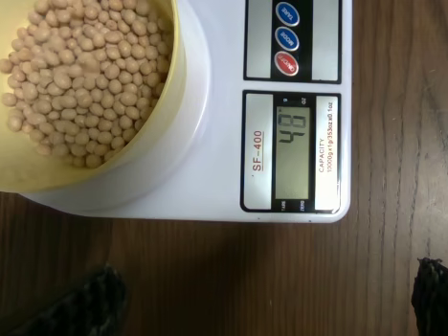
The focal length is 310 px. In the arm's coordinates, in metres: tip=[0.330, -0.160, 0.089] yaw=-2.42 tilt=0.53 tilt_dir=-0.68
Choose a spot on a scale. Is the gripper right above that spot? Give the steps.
Scale: at (247, 162)
Going straight down, the gripper lands at: (284, 238)
Error right in the image ≈ -0.020 m
Error up in the image ≈ 0.044 m
Image right, in the arm's axes = (cos(yaw), sin(yaw)) = (cos(-2.42), sin(-2.42)) = (-0.751, -0.661)
Image up, in the arm's axes = (-sin(yaw), cos(yaw)) = (0.661, -0.751)
Move = error right × image right + error up × image up = -0.020 × (-0.751, -0.661) + 0.044 × (0.661, -0.751) = (0.044, -0.020) m
Goal = tip + move = (0.330, -0.160) + (0.044, -0.020) = (0.374, -0.180) m
Length of the move = √(0.044² + (-0.020)²) = 0.048 m
Lined up (within 0.02 m)? 0.048 ≥ 0.02, so no
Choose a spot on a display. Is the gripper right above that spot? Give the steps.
Display: at (292, 116)
Going straight down, the gripper lands at: (284, 238)
Error right in the image ≈ 0.005 m
Error up in the image ≈ 0.071 m
Image right, in the arm's axes = (cos(yaw), sin(yaw)) = (cos(-2.42), sin(-2.42)) = (-0.751, -0.661)
Image up, in the arm's axes = (-sin(yaw), cos(yaw)) = (0.661, -0.751)
Move = error right × image right + error up × image up = 0.005 × (-0.751, -0.661) + 0.071 × (0.661, -0.751) = (0.043, -0.057) m
Goal = tip + move = (0.330, -0.160) + (0.043, -0.057) = (0.373, -0.217) m
Length of the move = √(0.043² + (-0.057)²) = 0.071 m
Lined up (within 0.02 m)? 0.071 ≥ 0.02, so no
